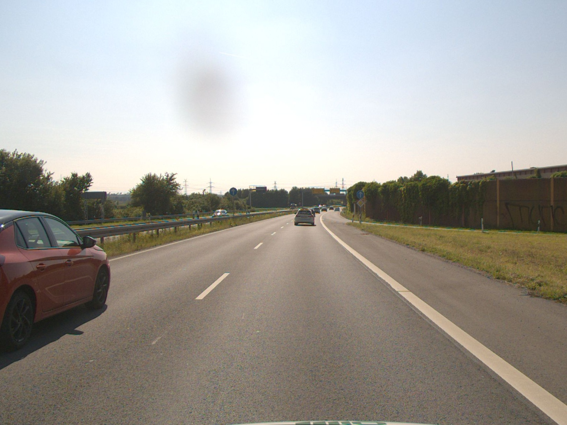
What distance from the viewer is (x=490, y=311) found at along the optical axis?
8.58 m

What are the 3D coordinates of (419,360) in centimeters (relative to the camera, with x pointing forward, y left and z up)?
(579, -138, -143)

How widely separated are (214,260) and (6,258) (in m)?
10.6

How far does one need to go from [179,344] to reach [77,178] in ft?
243

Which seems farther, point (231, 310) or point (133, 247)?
point (133, 247)

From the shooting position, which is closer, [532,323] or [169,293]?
[532,323]

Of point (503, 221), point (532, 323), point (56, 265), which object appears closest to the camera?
point (56, 265)

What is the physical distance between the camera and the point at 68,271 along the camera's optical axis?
7386 mm

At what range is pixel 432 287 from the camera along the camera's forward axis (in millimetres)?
11233

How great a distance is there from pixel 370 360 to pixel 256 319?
2.45m

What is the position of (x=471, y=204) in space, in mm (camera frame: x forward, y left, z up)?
(57700, -19177, 822)

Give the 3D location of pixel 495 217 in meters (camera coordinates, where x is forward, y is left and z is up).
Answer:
(54.55, -20.52, -0.52)

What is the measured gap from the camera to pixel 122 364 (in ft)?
18.6

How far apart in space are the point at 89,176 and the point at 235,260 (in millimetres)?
65342

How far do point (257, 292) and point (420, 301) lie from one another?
2.92 metres

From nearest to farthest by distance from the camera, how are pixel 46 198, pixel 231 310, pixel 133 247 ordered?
1. pixel 231 310
2. pixel 133 247
3. pixel 46 198

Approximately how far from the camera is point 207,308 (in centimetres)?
881

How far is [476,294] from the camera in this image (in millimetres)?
10326

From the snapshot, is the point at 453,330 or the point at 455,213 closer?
the point at 453,330

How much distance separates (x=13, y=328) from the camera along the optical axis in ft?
19.9

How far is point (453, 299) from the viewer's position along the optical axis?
32.1 feet

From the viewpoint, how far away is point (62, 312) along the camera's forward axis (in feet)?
23.0

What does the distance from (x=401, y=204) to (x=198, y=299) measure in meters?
63.1
